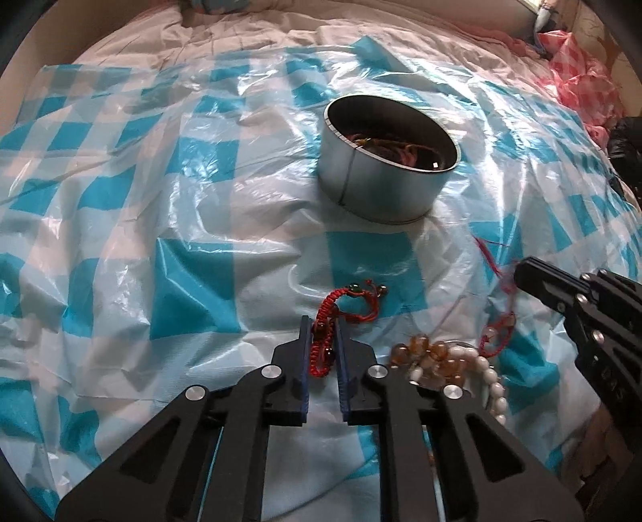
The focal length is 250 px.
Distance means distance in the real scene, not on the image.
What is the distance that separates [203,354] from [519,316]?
0.206m

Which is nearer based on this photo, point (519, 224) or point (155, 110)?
point (519, 224)

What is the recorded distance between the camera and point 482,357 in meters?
0.117

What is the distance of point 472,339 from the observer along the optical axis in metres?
0.127

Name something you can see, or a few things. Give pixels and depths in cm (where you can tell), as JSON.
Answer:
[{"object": "pink checked bag", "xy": [578, 68]}, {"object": "sheet", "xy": [192, 281], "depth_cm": 11.6}, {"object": "red braided bracelet", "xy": [333, 304]}, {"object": "round metal tin", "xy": [381, 177], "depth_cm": 13.3}]

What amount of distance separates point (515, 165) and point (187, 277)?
29.9cm

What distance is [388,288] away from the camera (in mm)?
141

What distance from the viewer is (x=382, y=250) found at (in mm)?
152

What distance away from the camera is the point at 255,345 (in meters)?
0.121

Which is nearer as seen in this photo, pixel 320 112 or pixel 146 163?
pixel 146 163

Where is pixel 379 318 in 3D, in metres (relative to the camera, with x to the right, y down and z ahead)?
(0.034, 0.032, 0.133)

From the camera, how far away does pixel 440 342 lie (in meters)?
0.121

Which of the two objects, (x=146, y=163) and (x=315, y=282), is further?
(x=146, y=163)

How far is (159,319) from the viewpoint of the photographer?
105 millimetres

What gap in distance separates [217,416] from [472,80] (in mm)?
519

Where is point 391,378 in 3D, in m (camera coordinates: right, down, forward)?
(0.025, 0.040, 0.075)

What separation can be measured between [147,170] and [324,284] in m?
0.180

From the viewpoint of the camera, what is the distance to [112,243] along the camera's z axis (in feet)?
0.420
